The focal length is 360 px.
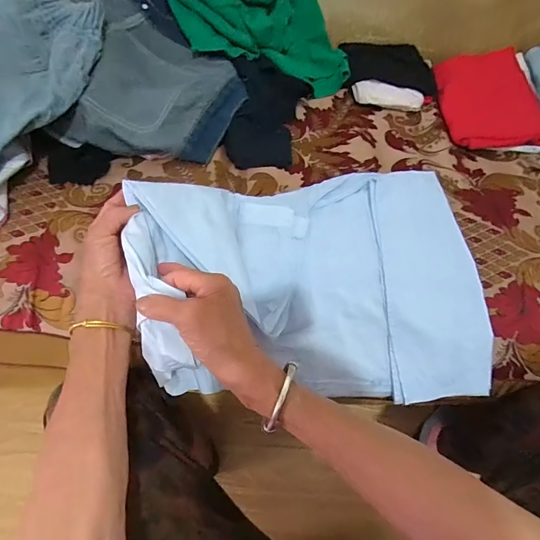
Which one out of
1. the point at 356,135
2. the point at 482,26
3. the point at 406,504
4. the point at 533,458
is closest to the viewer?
the point at 406,504

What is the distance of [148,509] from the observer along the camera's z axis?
33.4cm

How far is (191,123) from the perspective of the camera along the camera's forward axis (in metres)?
0.506

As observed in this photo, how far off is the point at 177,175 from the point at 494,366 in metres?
0.482

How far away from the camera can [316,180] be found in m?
0.524

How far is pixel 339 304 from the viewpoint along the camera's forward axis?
0.439 meters

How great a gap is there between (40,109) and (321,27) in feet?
1.559

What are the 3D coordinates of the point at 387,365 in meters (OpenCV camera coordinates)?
(0.141, 0.115, 0.436)

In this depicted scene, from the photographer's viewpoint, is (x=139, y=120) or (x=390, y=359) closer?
(x=390, y=359)

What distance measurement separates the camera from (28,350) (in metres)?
0.442

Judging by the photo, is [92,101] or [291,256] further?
[92,101]

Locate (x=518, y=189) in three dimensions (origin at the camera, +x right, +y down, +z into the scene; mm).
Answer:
(370, -121, 542)

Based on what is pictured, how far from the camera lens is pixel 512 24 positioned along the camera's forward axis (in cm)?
64.3

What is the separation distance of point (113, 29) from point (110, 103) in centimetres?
13.8

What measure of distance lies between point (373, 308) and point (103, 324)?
29.9 cm

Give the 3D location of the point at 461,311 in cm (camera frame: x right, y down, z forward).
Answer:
(23.1, 5.0, 43.8)

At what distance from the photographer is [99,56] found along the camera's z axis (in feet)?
1.692

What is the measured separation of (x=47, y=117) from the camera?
468 millimetres

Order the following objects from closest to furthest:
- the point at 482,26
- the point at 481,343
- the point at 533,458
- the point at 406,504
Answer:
1. the point at 406,504
2. the point at 533,458
3. the point at 481,343
4. the point at 482,26

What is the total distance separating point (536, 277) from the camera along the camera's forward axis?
1.514 feet

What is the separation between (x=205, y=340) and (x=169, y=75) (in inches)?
17.31

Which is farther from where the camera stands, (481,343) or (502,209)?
(502,209)

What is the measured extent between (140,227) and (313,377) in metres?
0.258
